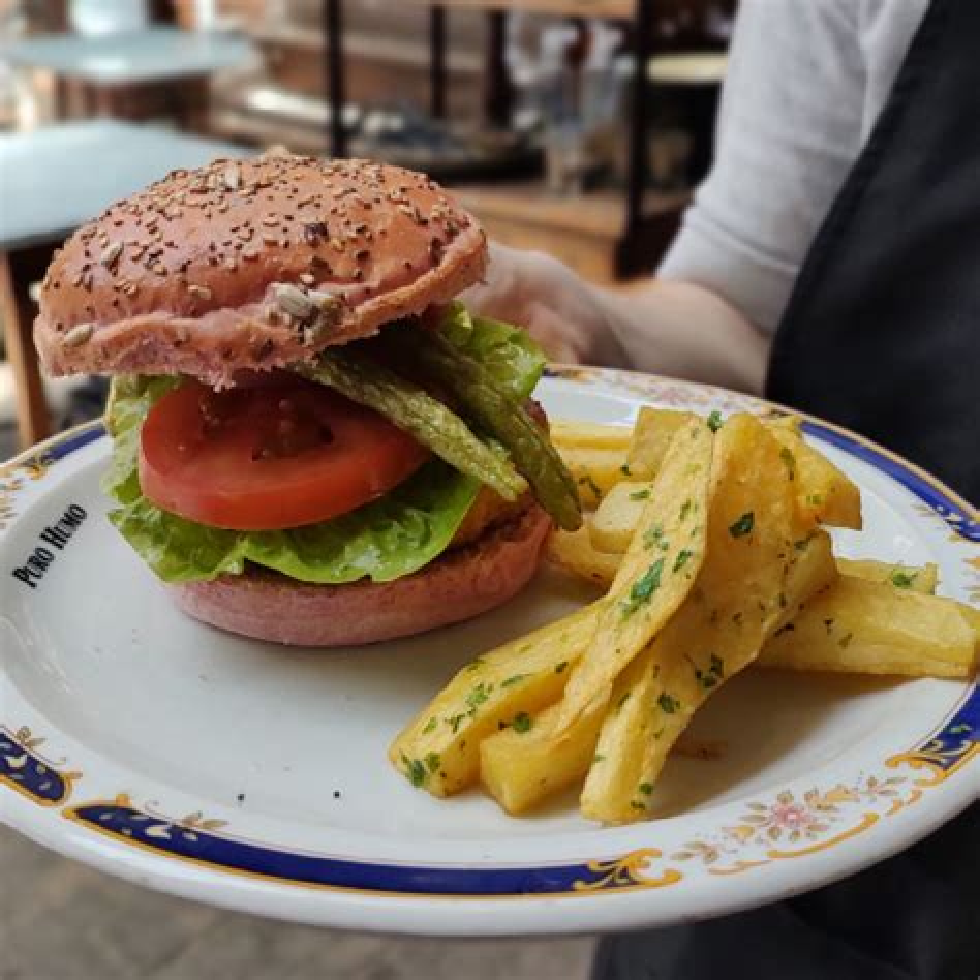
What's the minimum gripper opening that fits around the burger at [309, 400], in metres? 0.115 metres.
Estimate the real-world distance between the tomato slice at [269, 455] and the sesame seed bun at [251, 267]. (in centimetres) 4.7 centimetres.
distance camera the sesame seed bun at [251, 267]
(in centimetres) 46.5 centimetres.
